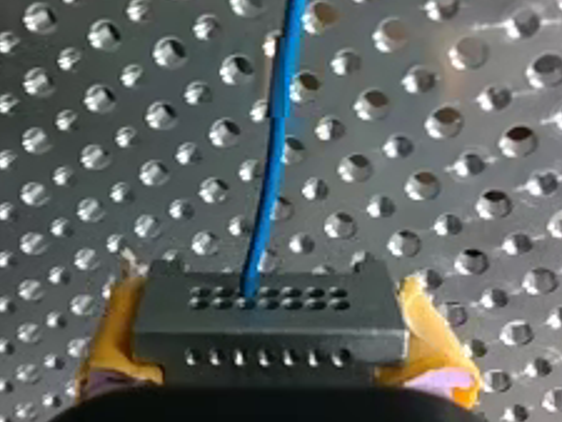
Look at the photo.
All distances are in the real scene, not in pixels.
A straight line from the spot at pixel (550, 410) to the spot at pixel (350, 83) would be 126 mm long.
Depth-wise, of the spot at pixel (553, 265) and the spot at pixel (161, 348), the nearer is the spot at pixel (161, 348).
The depth at the spot at pixel (203, 268) is 249 mm.
From the lens, the spot at pixel (335, 328) is about 113 mm away.
The spot at pixel (550, 410) appears at a camera distance of 246 mm.
In the depth comparison of the spot at pixel (8, 320) and the spot at pixel (350, 83), the closer one is the spot at pixel (350, 83).
